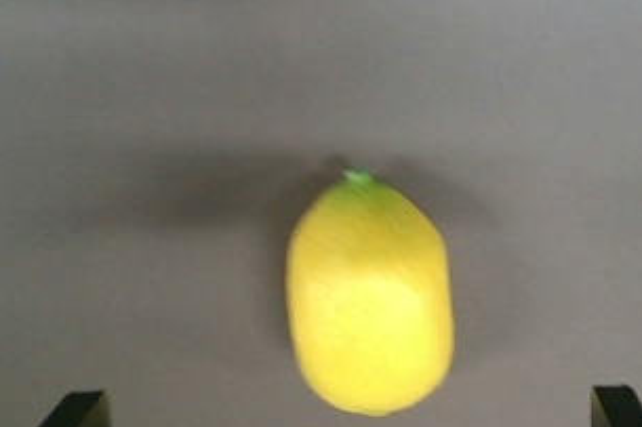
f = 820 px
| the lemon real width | 57 mm |
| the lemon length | 86 mm |
